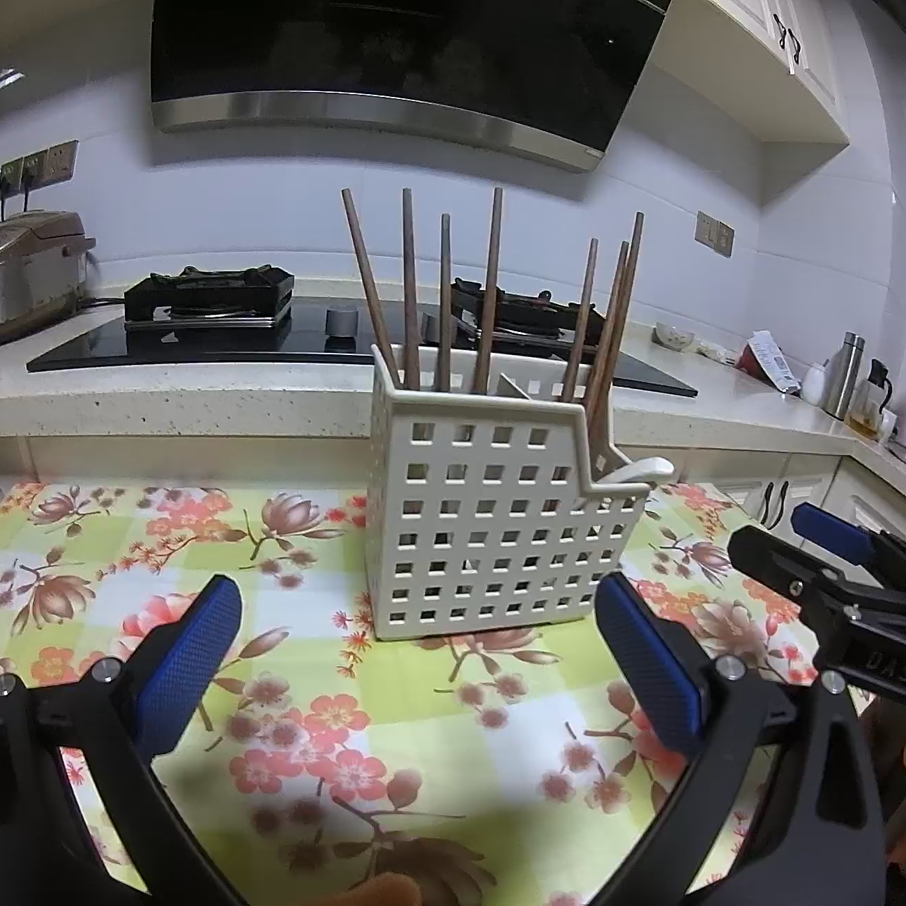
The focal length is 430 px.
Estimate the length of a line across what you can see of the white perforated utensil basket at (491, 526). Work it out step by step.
Physical size ≈ 16.1 cm
Edges: (503, 627), (514, 356)
Apparent size = sqrt((514 - 503)^2 + (627 - 356)^2) = 271 px
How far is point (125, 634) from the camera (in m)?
0.195
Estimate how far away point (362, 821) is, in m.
0.132
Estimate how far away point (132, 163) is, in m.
0.591
